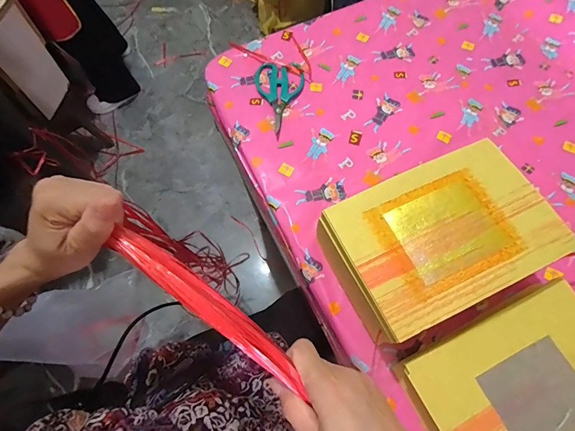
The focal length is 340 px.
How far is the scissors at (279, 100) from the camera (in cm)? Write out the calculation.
Edge pixels: (304, 74), (274, 129)
Actual size across the line of sight ≈ 10.6 cm
Size in pixels = sqrt((304 - 274)^2 + (129 - 74)^2) = 63 px
Distance from the camera = focal length * actual size / size in pixels = 340 * 10.6 / 63 = 57.2 cm
